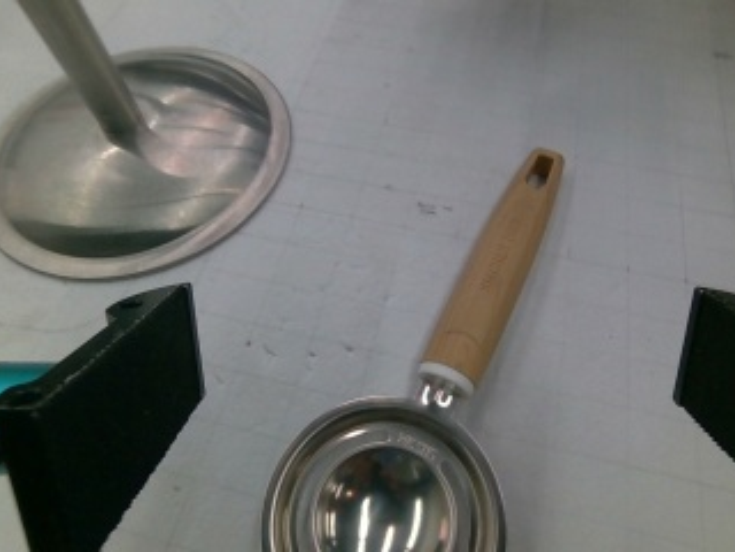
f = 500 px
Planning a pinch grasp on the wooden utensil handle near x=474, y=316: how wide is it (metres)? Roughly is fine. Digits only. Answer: 0.02
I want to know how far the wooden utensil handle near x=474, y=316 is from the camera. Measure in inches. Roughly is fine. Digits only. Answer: 7
